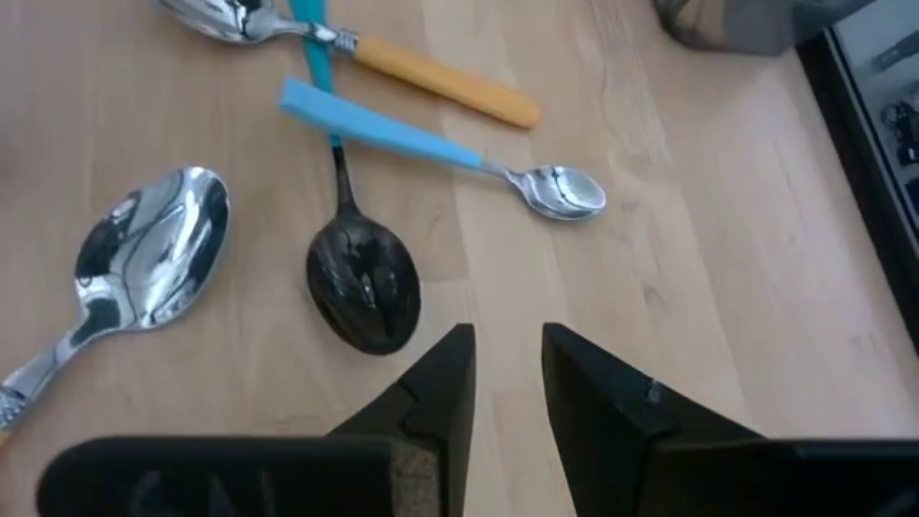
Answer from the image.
Along the gripper frame's vertical axis, how far is the orange handle near (x=480, y=94) from where the gripper points? I need it in millimeters. Tell me briefly. Answer: 52 millimeters up in the tool frame.
Looking at this frame, how far are the fingertips from the spoon near (x=563, y=193)? I need it in millimeters. Tell me briefly. Answer: Roughly 132 millimeters.
Distance from the jaw tips to the orange handle near (x=480, y=94) along the approach axis? I need it in millimeters. Tell me briefly. Answer: Approximately 148 millimeters.
teleop check: sideways distance from claw to the orange handle near (x=480, y=94)? I need it in millimeters. Tell me briefly. Answer: Maybe 2 millimeters to the left.
